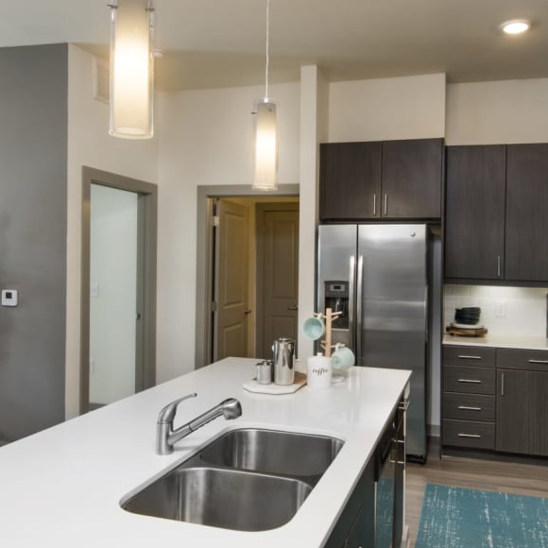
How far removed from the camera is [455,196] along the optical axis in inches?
181

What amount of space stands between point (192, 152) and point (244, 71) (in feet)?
2.82

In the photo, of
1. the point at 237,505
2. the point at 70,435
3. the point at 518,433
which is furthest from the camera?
the point at 518,433

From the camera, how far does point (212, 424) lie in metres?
2.02

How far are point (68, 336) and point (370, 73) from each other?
9.61 ft

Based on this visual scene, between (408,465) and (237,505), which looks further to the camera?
(408,465)

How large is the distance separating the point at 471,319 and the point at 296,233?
2.48 meters

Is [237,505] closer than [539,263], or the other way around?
[237,505]

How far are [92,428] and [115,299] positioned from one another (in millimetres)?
3584

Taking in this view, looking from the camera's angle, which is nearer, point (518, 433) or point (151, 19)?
point (151, 19)

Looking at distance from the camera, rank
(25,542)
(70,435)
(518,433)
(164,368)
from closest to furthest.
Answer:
(25,542) < (70,435) < (518,433) < (164,368)

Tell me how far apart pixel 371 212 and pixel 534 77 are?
163 cm

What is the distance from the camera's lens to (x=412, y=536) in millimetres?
3056

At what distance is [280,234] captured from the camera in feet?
22.3

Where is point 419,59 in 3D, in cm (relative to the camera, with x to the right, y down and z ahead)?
(101, -147, 432)

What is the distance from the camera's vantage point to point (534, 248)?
4415mm

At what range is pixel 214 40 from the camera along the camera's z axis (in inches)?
163

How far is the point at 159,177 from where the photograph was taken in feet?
17.7

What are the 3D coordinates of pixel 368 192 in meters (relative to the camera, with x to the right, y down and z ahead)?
(0.71, -0.60, 4.58)

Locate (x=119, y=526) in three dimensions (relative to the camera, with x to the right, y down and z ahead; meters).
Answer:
(-0.32, 0.52, 1.22)

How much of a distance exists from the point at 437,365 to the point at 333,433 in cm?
299

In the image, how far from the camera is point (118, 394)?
5.48m

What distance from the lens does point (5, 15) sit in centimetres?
386
